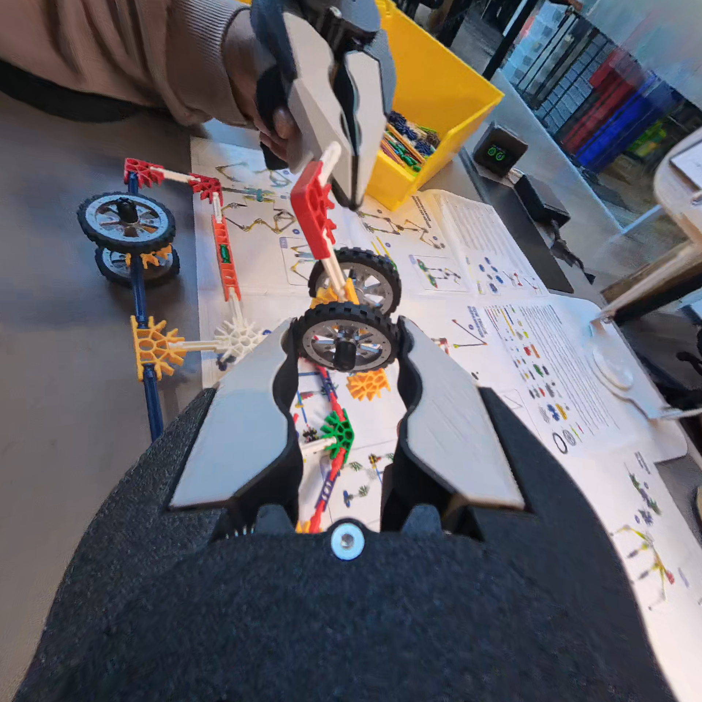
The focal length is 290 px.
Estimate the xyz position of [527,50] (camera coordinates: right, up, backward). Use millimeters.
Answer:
(2646, 4495, -4408)

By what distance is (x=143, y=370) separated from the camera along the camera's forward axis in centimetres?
14.9

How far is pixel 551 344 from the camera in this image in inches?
13.91

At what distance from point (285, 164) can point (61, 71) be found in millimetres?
168

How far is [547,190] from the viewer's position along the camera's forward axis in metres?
0.553

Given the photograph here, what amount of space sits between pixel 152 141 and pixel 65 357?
221 mm

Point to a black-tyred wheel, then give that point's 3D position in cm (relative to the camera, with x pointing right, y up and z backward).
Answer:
(346, 342), at (-0.2, 0.4, -12.2)

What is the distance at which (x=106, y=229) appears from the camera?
6.44 inches

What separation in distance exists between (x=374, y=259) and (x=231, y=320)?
0.132 metres

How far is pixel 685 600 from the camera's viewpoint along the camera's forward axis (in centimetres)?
24.9

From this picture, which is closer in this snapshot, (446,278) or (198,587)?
(198,587)

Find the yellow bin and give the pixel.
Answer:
[437, 98]

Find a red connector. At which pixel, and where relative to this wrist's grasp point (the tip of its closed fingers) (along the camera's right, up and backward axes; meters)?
(313, 208), offset (-0.014, 0.039, 0.042)

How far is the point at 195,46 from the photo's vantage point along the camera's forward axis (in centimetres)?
20.7

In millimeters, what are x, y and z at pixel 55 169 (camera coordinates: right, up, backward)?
(-219, 134, -218)

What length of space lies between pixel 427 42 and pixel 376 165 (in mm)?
301

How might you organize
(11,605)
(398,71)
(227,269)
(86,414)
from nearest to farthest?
(11,605), (86,414), (227,269), (398,71)

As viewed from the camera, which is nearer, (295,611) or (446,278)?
(295,611)

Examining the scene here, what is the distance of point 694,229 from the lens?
275mm

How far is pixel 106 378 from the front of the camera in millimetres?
169
